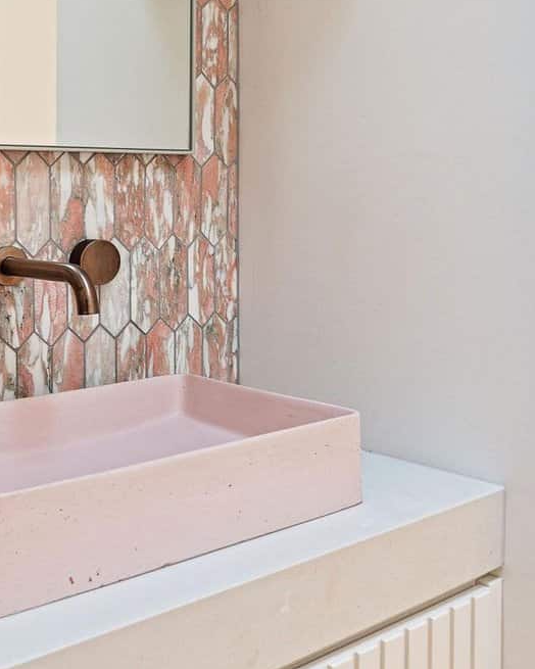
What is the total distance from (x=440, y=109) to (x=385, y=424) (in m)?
0.49

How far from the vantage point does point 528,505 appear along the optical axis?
1242mm

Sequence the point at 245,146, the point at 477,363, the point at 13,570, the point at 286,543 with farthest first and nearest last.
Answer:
the point at 245,146, the point at 477,363, the point at 286,543, the point at 13,570

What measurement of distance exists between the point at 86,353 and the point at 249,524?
501 mm

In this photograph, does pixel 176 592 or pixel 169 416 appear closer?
pixel 176 592

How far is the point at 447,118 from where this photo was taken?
130 cm

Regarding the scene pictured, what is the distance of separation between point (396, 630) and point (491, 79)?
0.73 meters

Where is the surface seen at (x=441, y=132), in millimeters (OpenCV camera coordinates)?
(251, -292, 1308)

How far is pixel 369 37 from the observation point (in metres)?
1.40

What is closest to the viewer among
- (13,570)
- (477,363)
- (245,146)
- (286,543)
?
(13,570)

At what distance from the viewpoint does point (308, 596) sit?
1032 mm

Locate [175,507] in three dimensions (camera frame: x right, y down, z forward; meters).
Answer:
(-0.10, 0.19, 1.01)

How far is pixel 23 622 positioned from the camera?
0.87 meters

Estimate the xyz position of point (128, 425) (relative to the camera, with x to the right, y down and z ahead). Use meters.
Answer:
(-0.22, 0.14, 1.44)

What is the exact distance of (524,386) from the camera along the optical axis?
1232mm

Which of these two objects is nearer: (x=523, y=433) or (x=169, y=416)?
(x=523, y=433)

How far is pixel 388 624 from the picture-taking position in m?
1.15

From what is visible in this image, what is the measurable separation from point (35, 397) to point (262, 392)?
33 centimetres

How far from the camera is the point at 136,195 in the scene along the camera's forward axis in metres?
1.50

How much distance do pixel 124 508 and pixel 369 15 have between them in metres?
0.85

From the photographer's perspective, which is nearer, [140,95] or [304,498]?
[304,498]

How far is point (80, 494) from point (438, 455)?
62cm

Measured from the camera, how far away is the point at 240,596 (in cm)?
96
